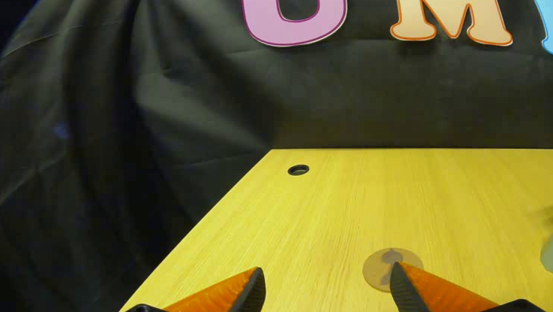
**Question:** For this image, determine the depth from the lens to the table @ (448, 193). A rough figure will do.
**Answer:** 0.36 m

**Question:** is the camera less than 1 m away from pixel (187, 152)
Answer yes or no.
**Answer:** yes

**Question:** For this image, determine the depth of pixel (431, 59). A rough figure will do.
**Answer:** 0.45 m

